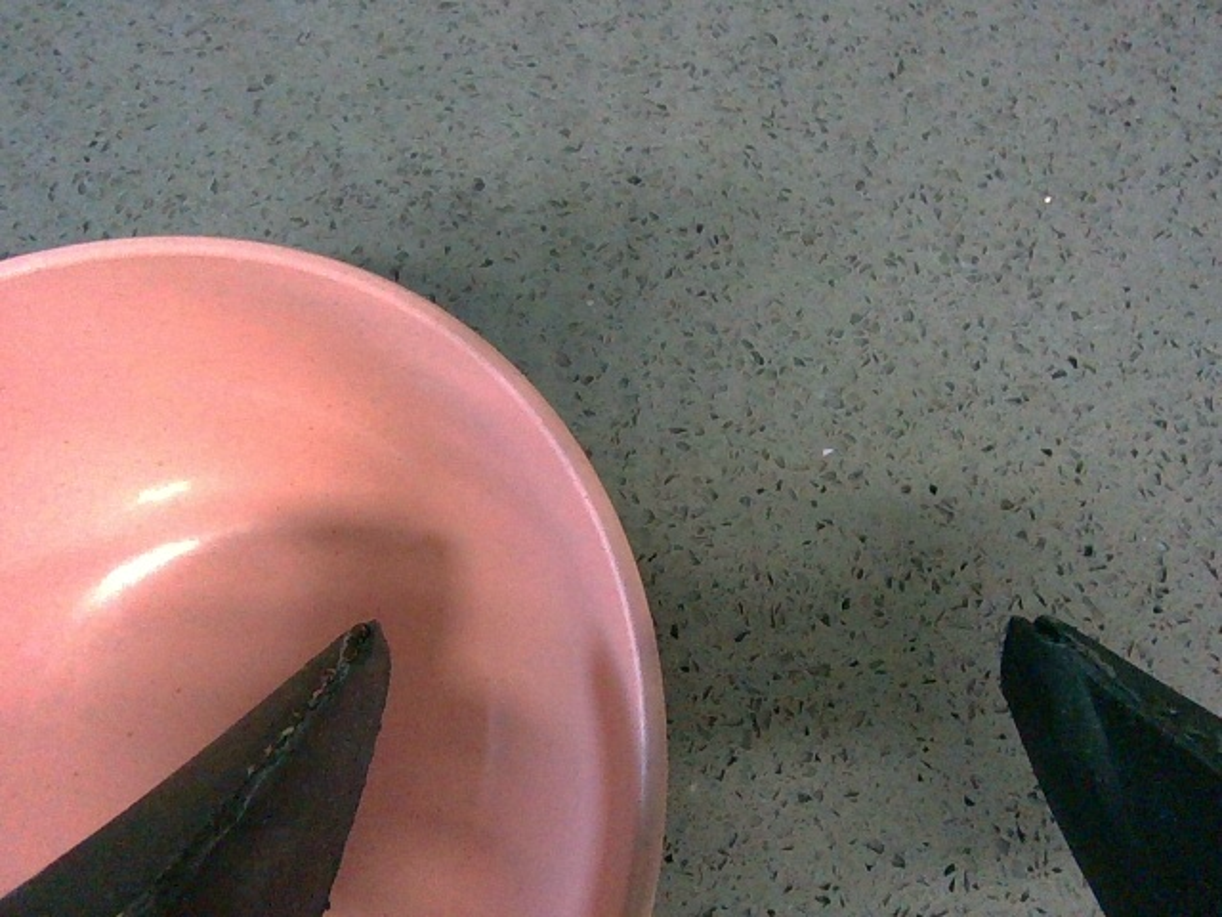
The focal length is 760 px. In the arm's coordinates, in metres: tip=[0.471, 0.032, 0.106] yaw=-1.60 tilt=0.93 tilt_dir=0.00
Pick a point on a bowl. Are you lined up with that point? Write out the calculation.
Bowl: pixel (264, 453)
Where the gripper would land if lowered straight down: (671, 638)
Error right in the image: about -0.071 m
Error up in the image: about 0.037 m
Image right, in the arm's axes = (cos(yaw), sin(yaw)) = (cos(-1.60), sin(-1.60)) = (-0.029, -1.000)
Image up, in the arm's axes = (-sin(yaw), cos(yaw)) = (1.000, -0.029)
Move = error right * image right + error up * image up = -0.071 * (-0.029, -1.000) + 0.037 * (1.000, -0.029) = (0.039, 0.070) m
New position = tip + move = (0.471, 0.032) + (0.039, 0.070) = (0.510, 0.102) m
Length of the move = sqrt(0.039^2 + 0.070^2) = 0.080 m
Lined up (within 0.02 m)? 0.080 >= 0.02, so no
